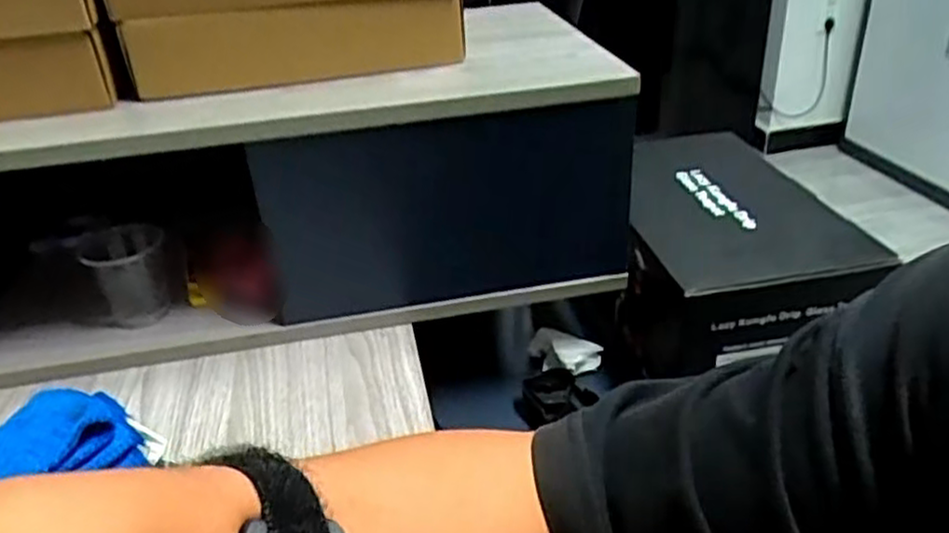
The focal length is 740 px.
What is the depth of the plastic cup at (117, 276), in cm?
64.8
